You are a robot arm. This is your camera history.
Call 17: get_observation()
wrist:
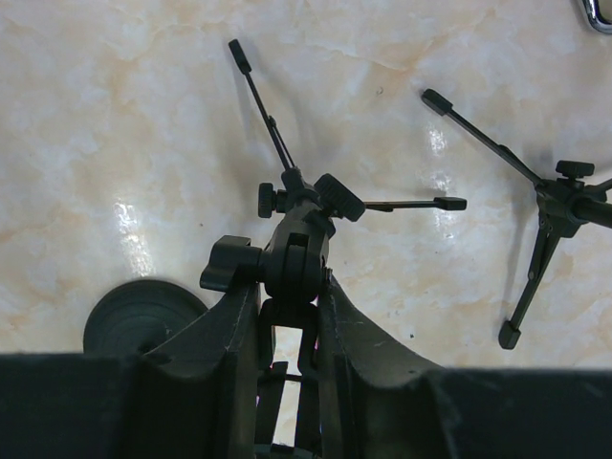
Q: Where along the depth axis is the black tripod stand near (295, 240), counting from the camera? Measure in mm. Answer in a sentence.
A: From where the picture was taken, the black tripod stand near (295, 240) is about 136 mm away.
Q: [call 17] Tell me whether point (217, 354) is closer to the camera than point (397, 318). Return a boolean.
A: True
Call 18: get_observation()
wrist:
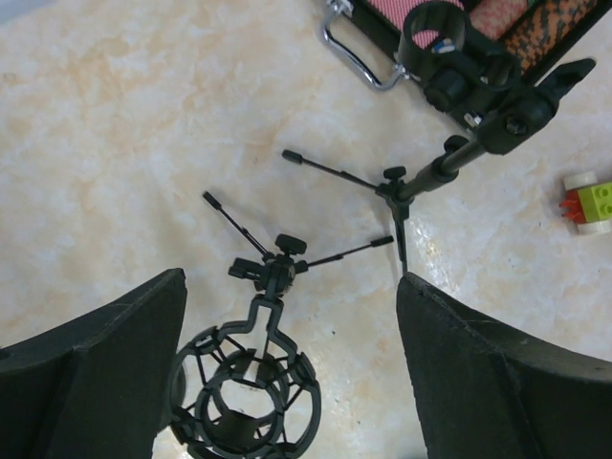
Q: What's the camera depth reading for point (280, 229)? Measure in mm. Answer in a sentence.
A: The scene depth at point (280, 229) is 433 mm.
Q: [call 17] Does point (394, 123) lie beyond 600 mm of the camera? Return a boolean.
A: False
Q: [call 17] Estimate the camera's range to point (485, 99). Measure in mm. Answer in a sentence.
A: The photo places point (485, 99) at a depth of 305 mm.
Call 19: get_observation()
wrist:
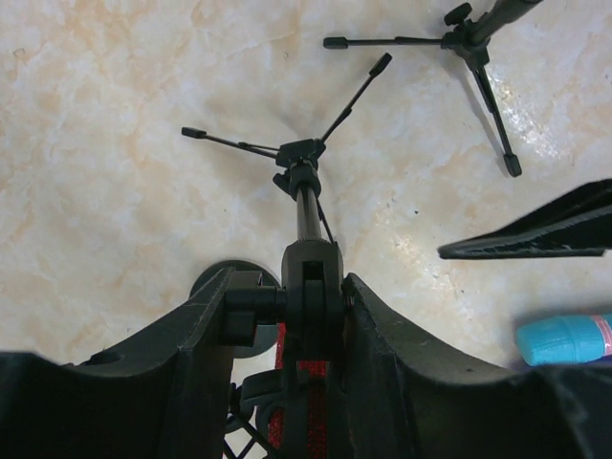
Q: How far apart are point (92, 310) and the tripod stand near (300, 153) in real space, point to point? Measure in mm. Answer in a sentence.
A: The 3D distance between point (92, 310) and the tripod stand near (300, 153) comes to 368 mm.
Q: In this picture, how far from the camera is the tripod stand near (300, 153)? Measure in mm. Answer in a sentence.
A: The distance between the lens and the tripod stand near (300, 153) is 249 mm.
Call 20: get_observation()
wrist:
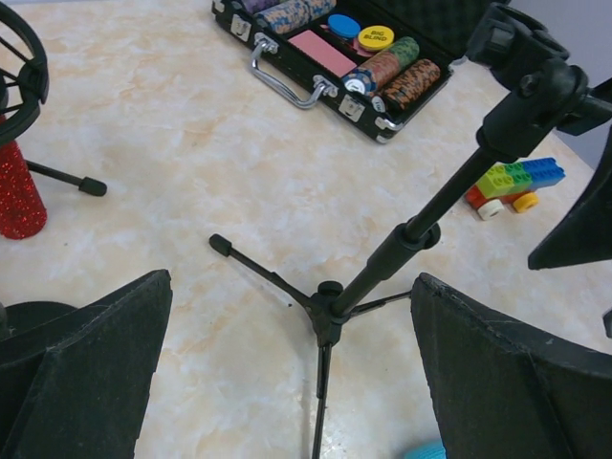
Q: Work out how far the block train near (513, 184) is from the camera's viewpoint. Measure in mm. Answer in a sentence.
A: The camera is separated from the block train near (513, 184) by 484 mm.
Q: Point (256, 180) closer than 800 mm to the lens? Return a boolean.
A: True
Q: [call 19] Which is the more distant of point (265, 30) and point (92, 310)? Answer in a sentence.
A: In terms of distance to the camera, between point (265, 30) and point (92, 310) the larger belongs to point (92, 310).
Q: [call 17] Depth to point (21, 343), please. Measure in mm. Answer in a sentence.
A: Point (21, 343) appears at a camera distance of 334 mm.
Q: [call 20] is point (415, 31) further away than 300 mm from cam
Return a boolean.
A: True
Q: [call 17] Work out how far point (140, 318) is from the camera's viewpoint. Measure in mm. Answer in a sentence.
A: Point (140, 318) is at a depth of 318 mm.
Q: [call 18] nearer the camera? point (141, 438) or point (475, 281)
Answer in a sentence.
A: The nearer to the camera, of point (141, 438) and point (475, 281), is point (141, 438).
